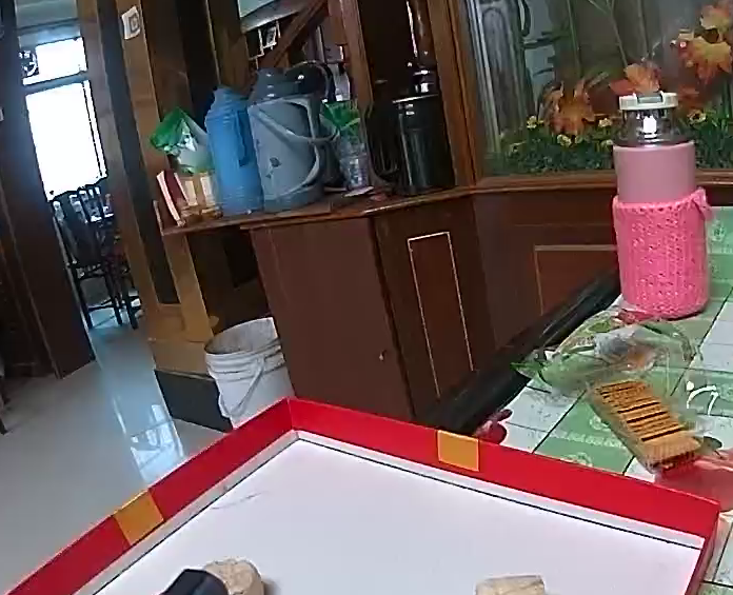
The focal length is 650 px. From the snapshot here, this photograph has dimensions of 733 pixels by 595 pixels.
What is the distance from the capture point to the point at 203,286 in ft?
6.94

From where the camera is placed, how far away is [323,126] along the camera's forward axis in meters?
1.65

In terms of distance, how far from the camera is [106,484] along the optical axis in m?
2.06

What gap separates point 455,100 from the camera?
1.45 m

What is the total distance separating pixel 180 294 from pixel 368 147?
95.2cm

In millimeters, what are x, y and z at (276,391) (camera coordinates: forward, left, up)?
(1926, 274, -273)

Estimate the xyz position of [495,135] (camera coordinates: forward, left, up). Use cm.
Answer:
(149.4, -29.3, 39.1)

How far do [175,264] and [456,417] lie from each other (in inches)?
73.97

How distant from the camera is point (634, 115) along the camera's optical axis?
1.537 ft

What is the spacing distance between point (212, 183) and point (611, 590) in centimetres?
177.8

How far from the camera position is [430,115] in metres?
1.47

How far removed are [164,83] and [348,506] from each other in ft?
6.34

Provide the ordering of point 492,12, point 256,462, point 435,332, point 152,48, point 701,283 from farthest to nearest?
point 152,48
point 435,332
point 492,12
point 701,283
point 256,462

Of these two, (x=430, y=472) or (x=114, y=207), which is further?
(x=114, y=207)

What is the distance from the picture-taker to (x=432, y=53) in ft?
4.92

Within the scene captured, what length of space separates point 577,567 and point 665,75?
48.61 inches

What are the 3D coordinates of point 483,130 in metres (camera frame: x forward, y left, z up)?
(1.485, -0.263, 0.400)

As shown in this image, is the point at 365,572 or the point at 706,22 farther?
the point at 706,22

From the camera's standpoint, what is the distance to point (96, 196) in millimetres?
4133

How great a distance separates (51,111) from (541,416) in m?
4.93

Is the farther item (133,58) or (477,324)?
(133,58)

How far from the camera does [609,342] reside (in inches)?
18.23

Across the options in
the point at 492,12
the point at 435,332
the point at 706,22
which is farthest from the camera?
the point at 435,332
